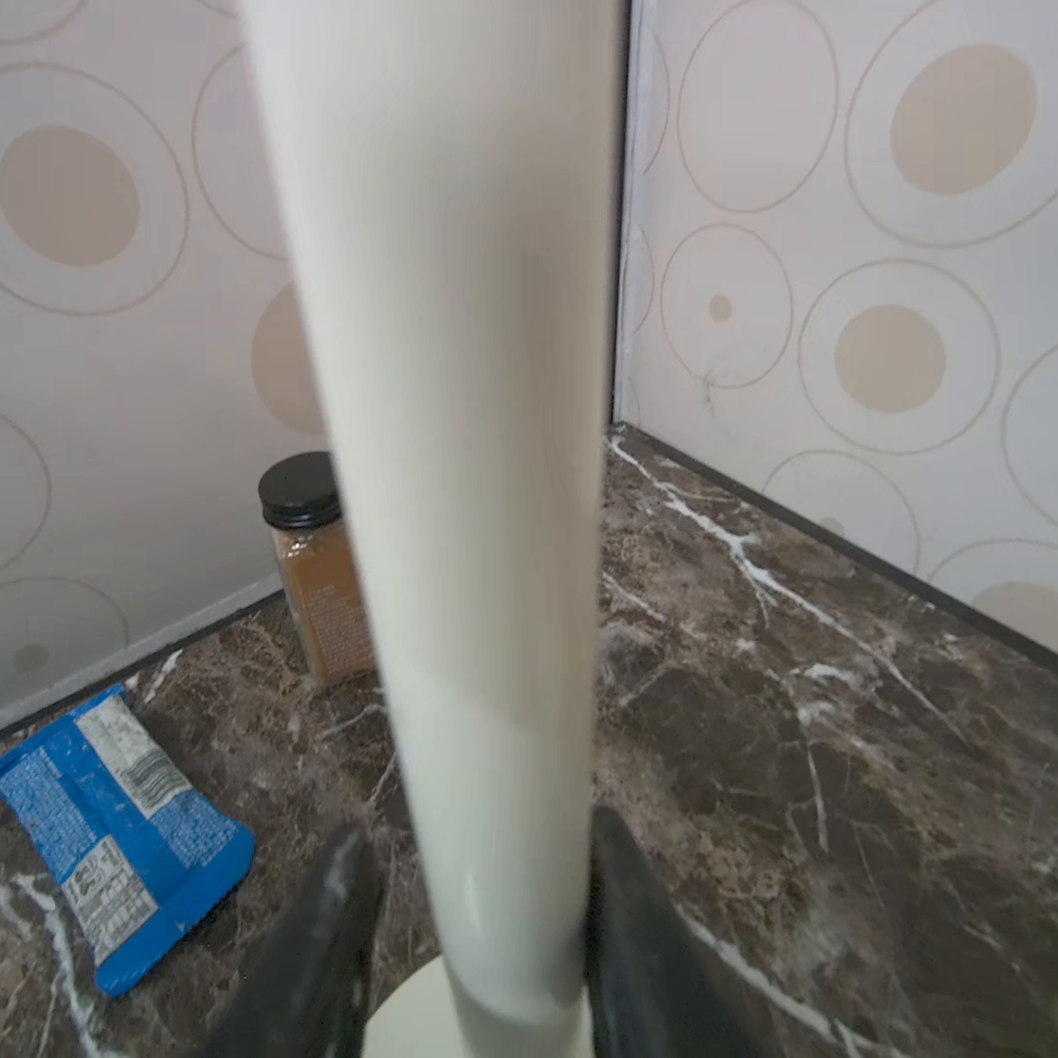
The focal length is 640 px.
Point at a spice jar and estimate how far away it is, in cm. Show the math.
Position in the image: (299, 491)
Edges: (289, 458), (341, 678)
Size in the image = sqrt((341 - 289)**2 + (678 - 458)**2) = 226 px
Actual size ~ 10.7 cm
Depth = focal length * actual size / size in the image = 640 * 10.7 / 226 = 30.3 cm
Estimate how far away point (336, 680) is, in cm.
32.4
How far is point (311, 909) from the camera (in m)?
0.07
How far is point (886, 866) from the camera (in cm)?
24.2
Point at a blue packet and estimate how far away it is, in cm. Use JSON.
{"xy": [147, 854], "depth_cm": 25.2}
